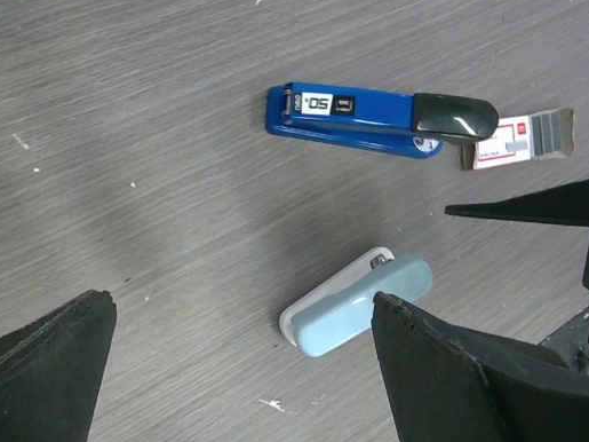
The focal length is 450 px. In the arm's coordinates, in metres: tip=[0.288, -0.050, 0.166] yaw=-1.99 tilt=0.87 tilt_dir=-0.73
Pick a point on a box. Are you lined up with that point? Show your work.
Box: at (538, 136)
Spot straight below the gripper: (161, 260)
Offset right in the picture ~ 0.336 m
Offset up in the picture ~ 0.101 m
Picture right, in the arm's axes = (cos(yaw), sin(yaw)) = (cos(-1.99), sin(-1.99)) = (-0.407, -0.913)
Picture up, in the arm's axes = (-sin(yaw), cos(yaw)) = (0.913, -0.407)
Move = offset right * picture right + offset up * picture up = 0.336 * (-0.407, -0.913) + 0.101 * (0.913, -0.407) = (-0.045, -0.348) m
Goal = tip + move = (0.288, -0.050) + (-0.045, -0.348) = (0.243, -0.398) m
Length of the move = sqrt((-0.045)**2 + (-0.348)**2) = 0.351 m
Lined up (within 0.02 m)? 0.351 >= 0.02, so no
